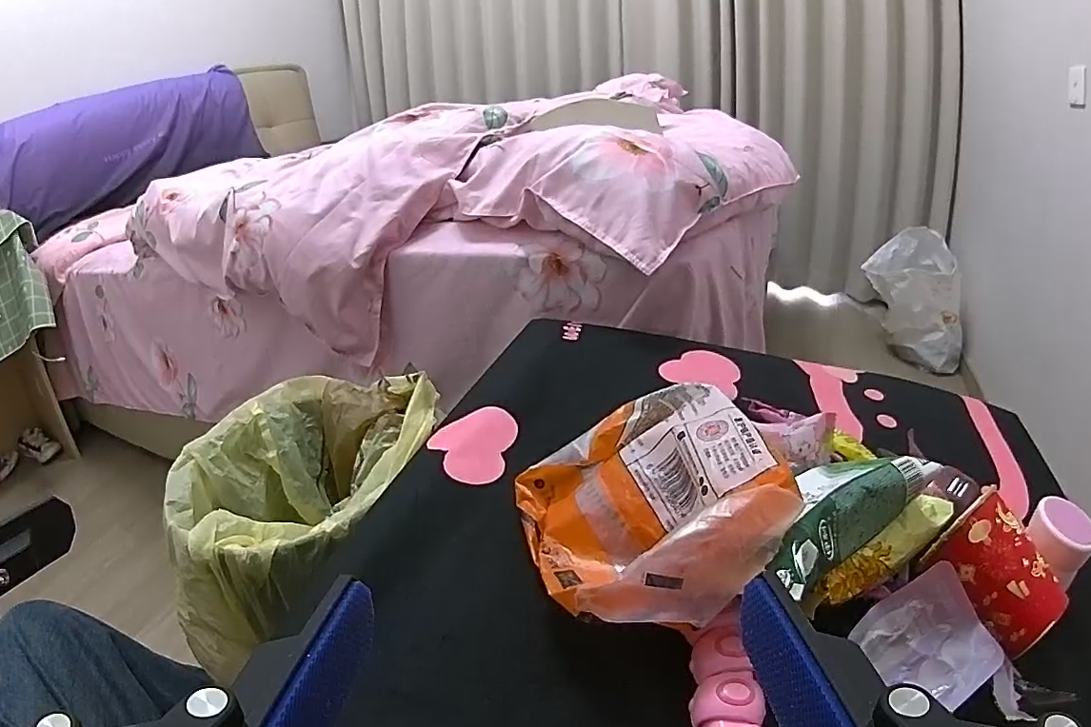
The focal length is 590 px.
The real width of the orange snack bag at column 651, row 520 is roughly 11.9 centimeters.
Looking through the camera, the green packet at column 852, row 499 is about 25.5 centimeters away.
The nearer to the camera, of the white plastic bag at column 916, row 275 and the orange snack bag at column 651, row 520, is the orange snack bag.
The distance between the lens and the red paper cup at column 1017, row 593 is 23.1 centimeters.
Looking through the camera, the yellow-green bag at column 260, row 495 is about 46.7 centimeters away.
